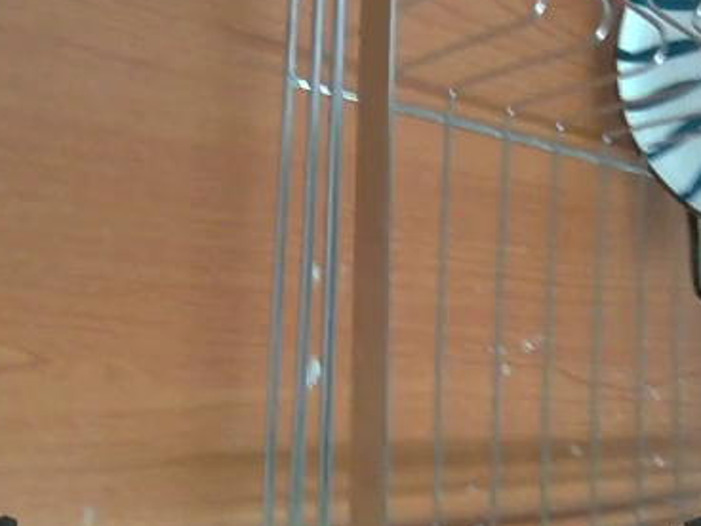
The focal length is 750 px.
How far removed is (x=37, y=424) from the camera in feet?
0.758

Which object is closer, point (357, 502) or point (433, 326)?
point (357, 502)

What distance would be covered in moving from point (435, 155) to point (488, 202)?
0.115 ft

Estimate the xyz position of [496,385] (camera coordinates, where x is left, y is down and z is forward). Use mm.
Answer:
(-65, 55, 334)

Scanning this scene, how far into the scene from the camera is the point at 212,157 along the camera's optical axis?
27.2 centimetres

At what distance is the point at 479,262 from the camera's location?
33.5 centimetres

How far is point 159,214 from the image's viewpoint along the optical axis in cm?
25.9

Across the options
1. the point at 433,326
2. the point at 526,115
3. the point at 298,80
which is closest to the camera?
the point at 298,80

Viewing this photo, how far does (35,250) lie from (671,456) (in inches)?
13.10

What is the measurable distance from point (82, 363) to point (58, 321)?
0.052ft

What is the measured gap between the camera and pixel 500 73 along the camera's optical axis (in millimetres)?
350

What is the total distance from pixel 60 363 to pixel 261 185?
3.81 inches

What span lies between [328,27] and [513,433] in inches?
7.63

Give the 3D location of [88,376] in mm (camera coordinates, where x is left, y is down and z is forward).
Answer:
(86, 37, 241)

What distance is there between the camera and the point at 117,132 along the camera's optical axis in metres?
0.254

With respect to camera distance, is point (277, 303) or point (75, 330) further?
point (277, 303)

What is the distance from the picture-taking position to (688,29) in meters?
0.358

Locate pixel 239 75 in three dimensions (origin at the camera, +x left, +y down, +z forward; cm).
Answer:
(4.2, -7.0, 28.0)

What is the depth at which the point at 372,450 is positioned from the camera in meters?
0.171

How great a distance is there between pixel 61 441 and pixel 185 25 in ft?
0.495

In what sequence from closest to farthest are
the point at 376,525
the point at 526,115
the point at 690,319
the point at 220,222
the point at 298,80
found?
1. the point at 376,525
2. the point at 220,222
3. the point at 298,80
4. the point at 526,115
5. the point at 690,319

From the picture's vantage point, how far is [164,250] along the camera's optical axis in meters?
0.259

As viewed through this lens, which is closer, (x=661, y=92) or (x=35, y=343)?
(x=35, y=343)
